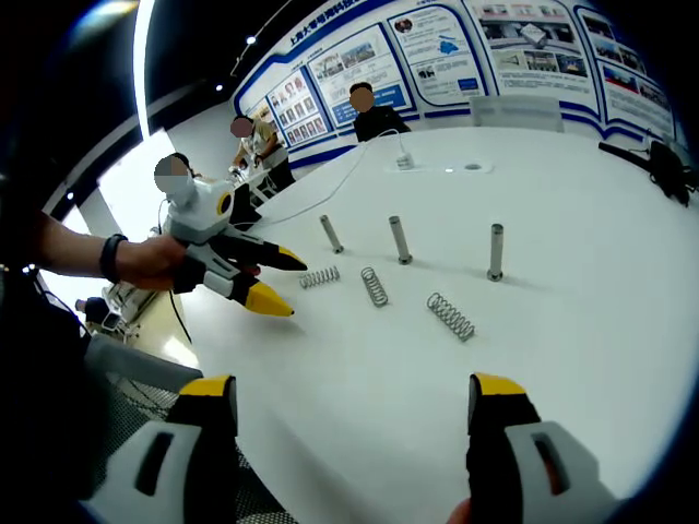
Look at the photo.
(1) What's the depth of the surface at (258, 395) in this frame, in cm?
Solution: 18.9 cm
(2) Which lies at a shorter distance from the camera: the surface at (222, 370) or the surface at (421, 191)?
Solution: the surface at (222, 370)
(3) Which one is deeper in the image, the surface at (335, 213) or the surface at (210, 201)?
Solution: the surface at (335, 213)
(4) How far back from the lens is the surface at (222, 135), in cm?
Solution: 346.1 cm
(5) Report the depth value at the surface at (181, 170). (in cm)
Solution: 16.8 cm
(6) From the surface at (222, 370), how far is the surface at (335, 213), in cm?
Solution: 34.6 cm
